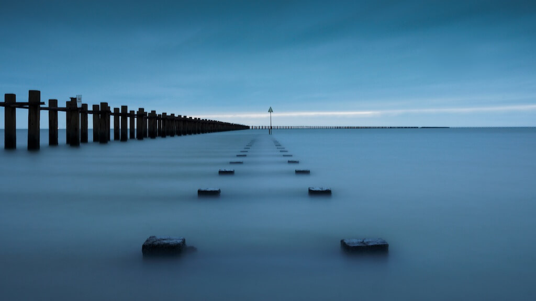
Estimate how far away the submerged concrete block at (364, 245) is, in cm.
272.1
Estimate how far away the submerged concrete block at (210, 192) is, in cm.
491.0
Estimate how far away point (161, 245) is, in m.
2.646
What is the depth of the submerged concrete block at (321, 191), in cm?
510.2
